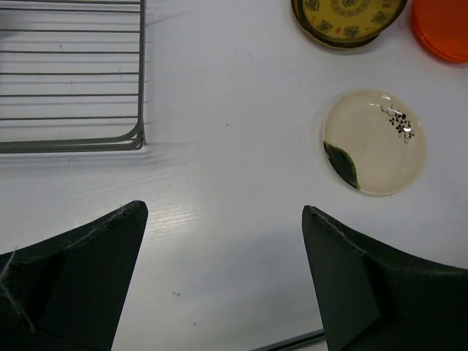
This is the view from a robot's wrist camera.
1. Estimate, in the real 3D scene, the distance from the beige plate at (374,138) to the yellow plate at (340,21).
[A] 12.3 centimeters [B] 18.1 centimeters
[B] 18.1 centimeters
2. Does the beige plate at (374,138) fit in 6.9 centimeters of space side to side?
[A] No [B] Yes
[A] No
